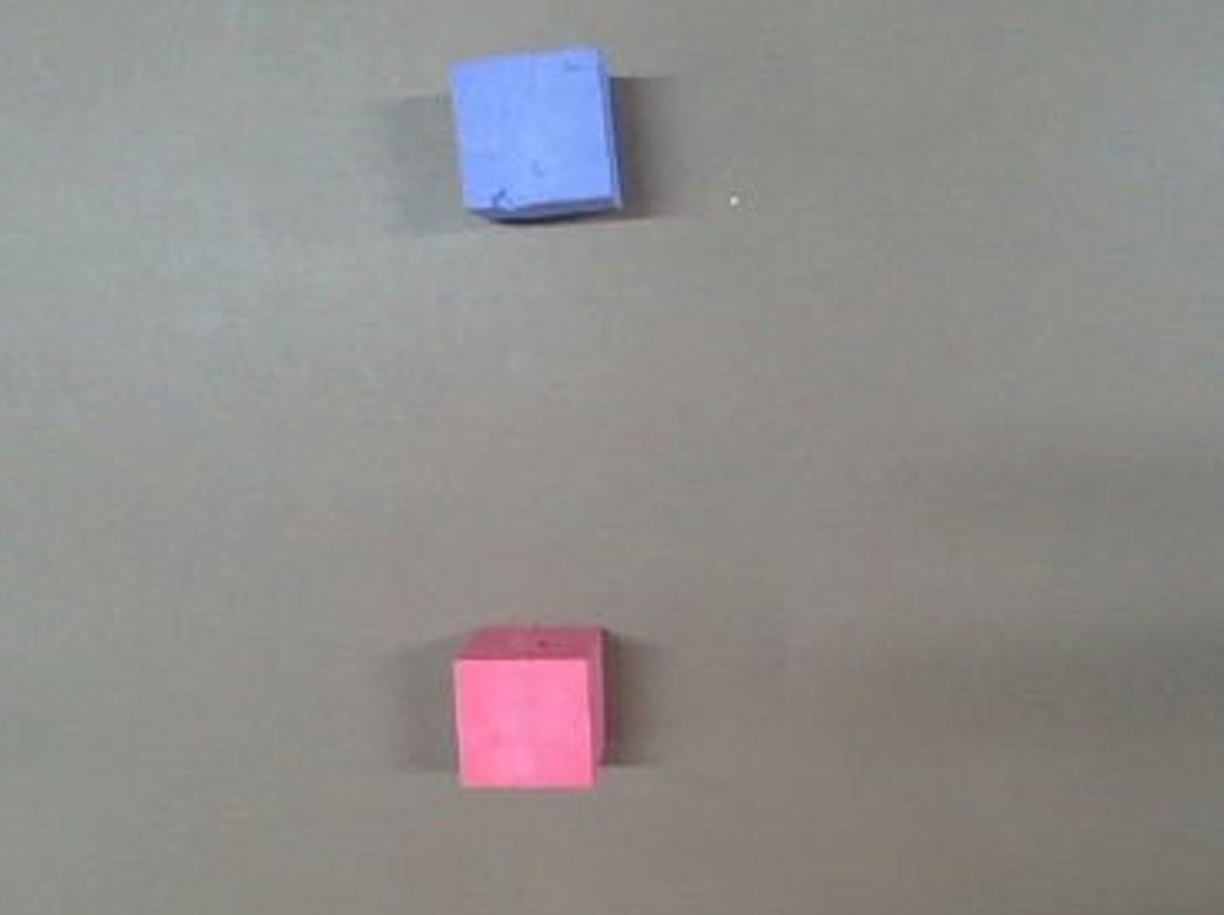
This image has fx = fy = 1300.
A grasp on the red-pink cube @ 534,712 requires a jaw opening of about 2.6 in.
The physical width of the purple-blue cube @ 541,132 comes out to 2.6 in.
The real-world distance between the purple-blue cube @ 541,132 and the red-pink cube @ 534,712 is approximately 9.6 in.
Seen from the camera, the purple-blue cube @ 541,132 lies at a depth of 20.7 in.
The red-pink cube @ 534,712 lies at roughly 22.6 in from the camera.
